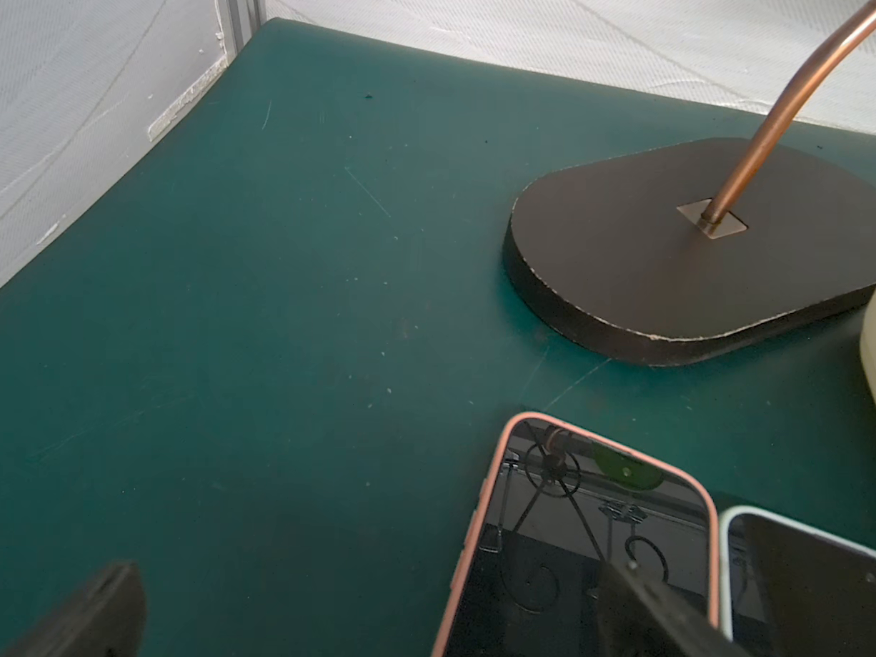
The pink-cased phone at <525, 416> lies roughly 4.4 in from the fingertips.
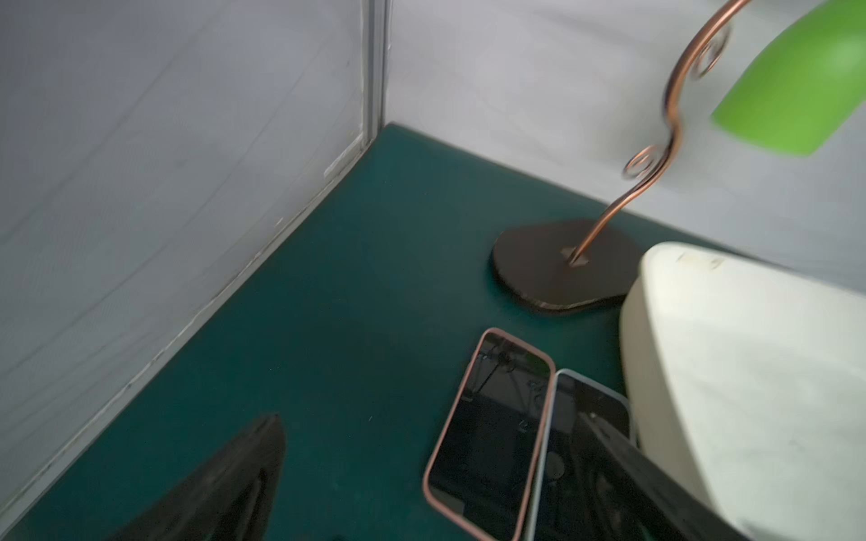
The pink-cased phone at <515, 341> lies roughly 9.1 in from the fingertips.
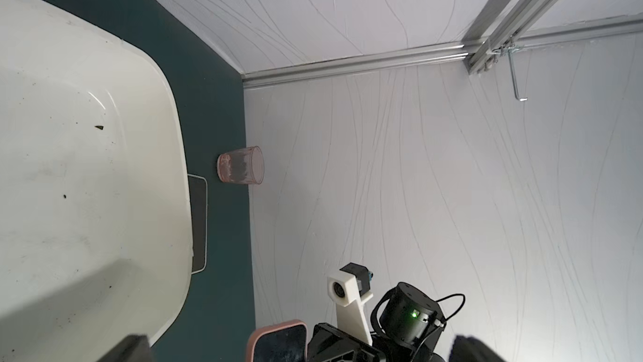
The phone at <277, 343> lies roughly 9.4 in from the fingertips.
